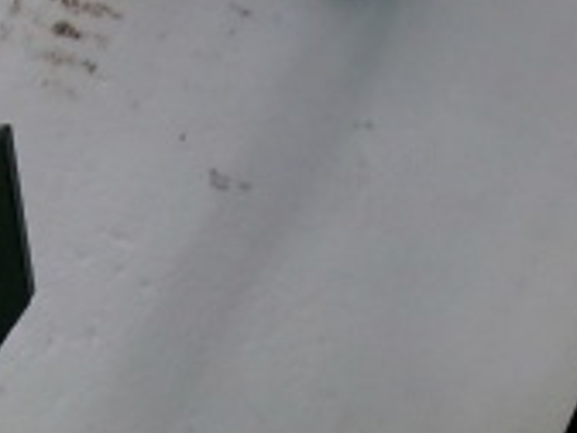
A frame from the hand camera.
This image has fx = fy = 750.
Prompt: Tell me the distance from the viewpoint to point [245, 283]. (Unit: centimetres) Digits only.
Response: 28.6

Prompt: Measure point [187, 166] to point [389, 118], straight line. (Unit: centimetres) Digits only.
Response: 7.9

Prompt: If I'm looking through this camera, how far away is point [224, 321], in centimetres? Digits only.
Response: 28.7

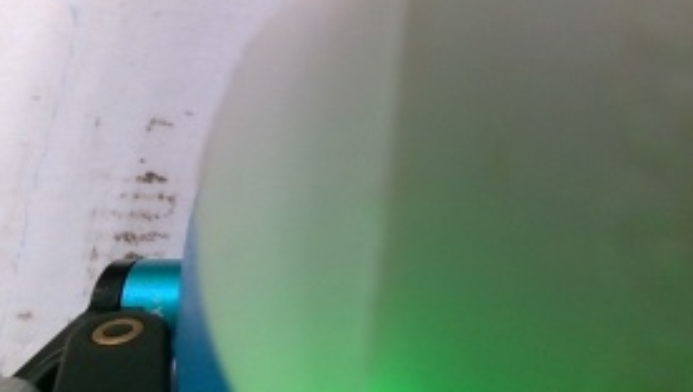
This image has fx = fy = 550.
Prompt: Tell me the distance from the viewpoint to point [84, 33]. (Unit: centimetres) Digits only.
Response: 33.4

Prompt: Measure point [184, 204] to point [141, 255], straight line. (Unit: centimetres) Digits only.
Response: 3.5

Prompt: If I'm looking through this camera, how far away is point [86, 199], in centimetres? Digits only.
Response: 30.1

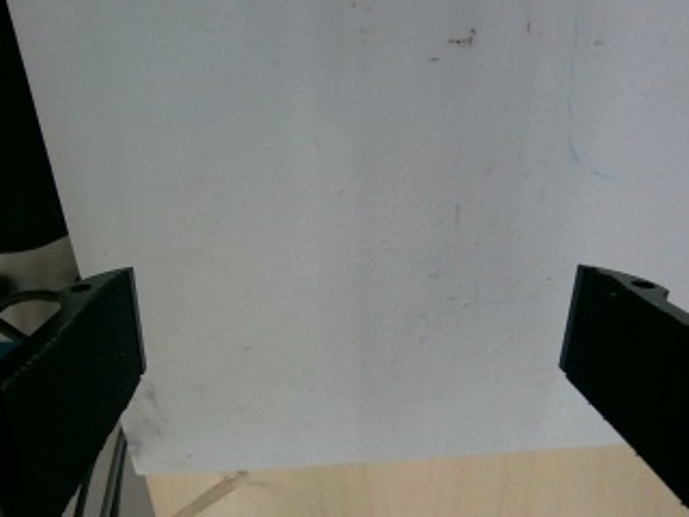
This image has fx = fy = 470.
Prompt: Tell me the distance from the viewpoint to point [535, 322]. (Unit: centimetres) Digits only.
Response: 31.7

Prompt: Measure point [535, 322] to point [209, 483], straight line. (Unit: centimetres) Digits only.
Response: 27.5

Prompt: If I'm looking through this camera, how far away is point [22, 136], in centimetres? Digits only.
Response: 31.0

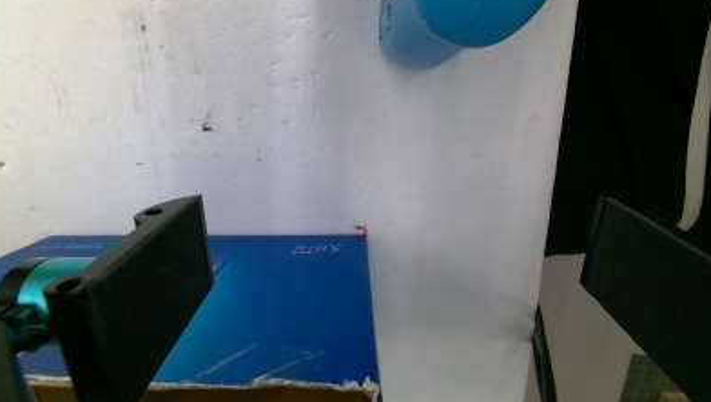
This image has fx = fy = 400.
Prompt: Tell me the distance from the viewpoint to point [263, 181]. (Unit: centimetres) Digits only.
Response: 29.4

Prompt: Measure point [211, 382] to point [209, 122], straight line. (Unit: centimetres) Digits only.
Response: 19.2

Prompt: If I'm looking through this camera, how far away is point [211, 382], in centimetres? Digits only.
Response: 14.5

